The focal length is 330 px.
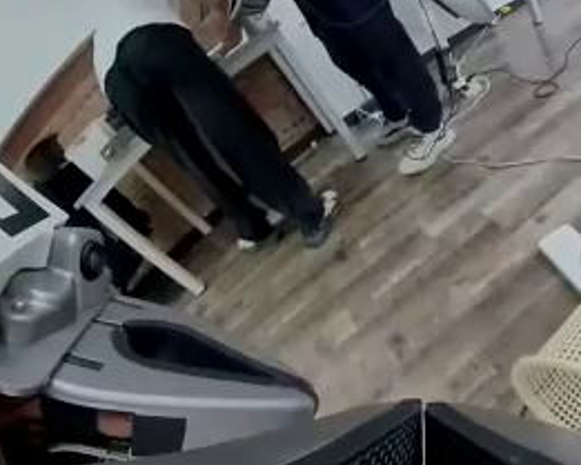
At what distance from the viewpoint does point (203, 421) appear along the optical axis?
119 mm

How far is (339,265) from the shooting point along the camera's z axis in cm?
117.5

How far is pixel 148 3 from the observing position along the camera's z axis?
43.54 inches

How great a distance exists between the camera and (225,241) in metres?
2.100

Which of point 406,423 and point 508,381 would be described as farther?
point 508,381

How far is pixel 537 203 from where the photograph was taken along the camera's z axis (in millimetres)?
729

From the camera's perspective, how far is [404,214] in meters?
1.117

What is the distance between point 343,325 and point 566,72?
139.7 cm

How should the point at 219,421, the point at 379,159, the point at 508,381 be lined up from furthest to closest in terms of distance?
the point at 379,159 → the point at 508,381 → the point at 219,421

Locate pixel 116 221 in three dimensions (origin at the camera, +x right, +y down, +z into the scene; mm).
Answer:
(-816, -51, 1629)

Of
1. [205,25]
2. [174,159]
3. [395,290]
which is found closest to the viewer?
[395,290]

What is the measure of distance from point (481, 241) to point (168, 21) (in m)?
1.172

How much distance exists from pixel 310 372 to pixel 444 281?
0.459m

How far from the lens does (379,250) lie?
1077mm

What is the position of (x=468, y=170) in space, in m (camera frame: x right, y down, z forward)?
(0.601, -0.225, 1.034)

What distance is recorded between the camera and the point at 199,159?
1272mm

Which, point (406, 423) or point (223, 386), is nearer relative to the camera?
point (406, 423)

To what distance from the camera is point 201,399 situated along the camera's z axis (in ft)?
0.402

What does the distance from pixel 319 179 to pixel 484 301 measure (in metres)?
1.280

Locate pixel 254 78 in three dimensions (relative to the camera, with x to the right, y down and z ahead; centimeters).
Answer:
(-26.4, -95.5, 211.1)

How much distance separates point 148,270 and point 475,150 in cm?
224.0

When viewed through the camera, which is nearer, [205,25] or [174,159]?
[174,159]

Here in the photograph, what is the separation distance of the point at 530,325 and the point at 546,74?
49.26 inches
